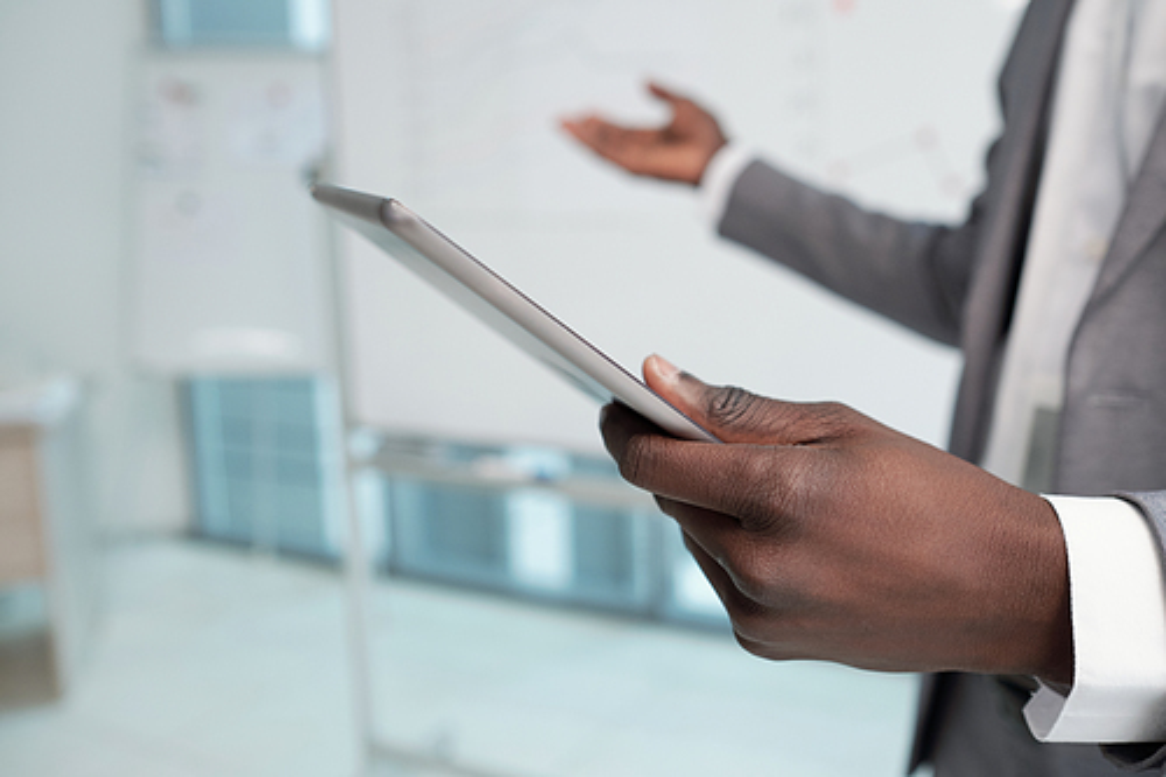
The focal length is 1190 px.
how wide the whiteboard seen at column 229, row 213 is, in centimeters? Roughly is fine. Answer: About 57cm.
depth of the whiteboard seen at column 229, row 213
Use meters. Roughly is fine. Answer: Somewhere near 3.68m.
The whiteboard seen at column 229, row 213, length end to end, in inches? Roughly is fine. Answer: Approximately 39in.
